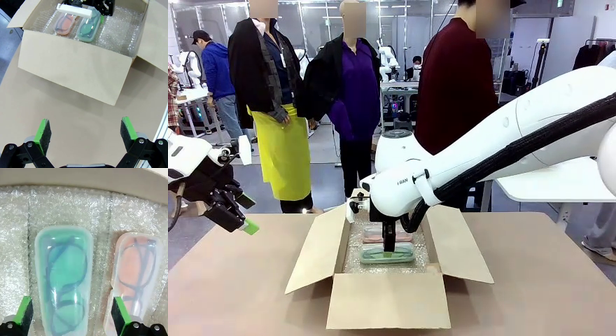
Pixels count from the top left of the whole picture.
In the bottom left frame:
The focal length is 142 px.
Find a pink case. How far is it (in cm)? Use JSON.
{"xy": [138, 274], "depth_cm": 17.0}
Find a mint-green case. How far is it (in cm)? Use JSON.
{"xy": [63, 282], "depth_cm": 16.3}
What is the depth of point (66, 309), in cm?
17.7
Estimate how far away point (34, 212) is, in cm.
14.6
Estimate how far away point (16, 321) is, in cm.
9.7
